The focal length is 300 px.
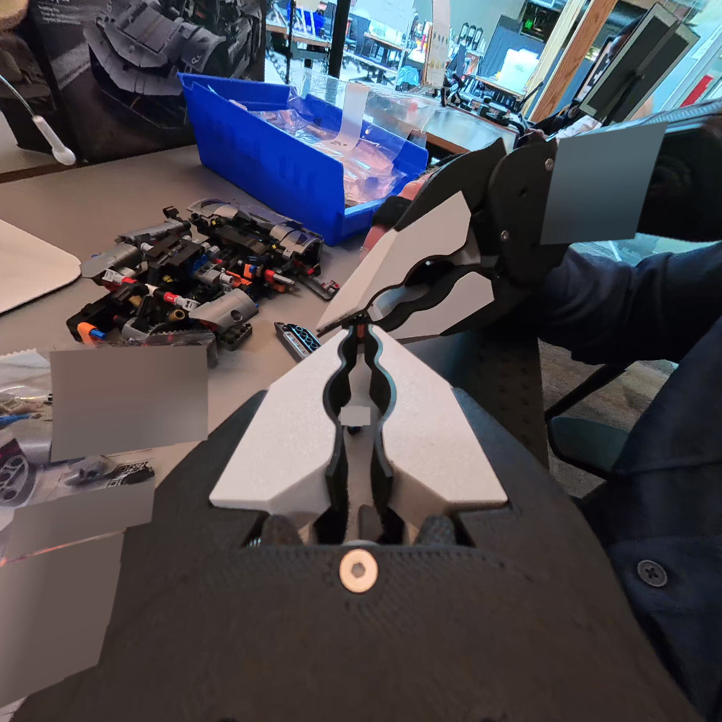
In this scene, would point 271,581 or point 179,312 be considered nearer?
point 271,581

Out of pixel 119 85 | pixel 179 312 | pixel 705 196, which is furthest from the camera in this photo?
pixel 119 85

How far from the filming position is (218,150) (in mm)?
425

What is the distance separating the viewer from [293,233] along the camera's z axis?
313 millimetres

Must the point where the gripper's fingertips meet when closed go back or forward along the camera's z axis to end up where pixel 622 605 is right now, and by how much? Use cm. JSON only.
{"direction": "back", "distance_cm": 10.3}

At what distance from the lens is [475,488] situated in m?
0.07

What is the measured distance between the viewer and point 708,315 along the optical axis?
268mm

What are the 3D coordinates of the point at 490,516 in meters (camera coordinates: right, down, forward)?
(0.026, 0.031, 0.061)

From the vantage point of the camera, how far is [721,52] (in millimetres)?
3087

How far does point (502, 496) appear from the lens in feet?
0.21

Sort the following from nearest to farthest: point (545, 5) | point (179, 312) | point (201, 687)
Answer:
point (201, 687), point (179, 312), point (545, 5)

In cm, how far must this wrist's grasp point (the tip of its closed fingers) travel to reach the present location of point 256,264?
17.3

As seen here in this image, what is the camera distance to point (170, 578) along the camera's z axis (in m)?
0.05

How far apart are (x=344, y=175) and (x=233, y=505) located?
0.46 meters

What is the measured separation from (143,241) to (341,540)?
26.5 centimetres

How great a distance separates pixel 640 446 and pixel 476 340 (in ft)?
0.51

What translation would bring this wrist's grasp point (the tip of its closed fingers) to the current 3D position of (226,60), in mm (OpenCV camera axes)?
(-218, -474, 342)

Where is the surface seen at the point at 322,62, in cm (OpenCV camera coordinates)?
(-39.5, -303.5, 307.7)

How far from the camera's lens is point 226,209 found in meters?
0.31

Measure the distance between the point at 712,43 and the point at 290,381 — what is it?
227.47 inches

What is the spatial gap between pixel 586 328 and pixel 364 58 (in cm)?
640.6

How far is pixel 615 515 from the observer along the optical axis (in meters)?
0.23

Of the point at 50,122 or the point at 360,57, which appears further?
the point at 360,57

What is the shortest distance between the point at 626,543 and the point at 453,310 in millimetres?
208

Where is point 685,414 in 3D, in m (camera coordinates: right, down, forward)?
(0.241, 0.040, 0.225)

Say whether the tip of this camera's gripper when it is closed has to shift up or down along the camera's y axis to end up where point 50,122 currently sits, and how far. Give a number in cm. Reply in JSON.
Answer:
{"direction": "up", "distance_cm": 26.2}

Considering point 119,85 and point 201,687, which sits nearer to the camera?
point 201,687
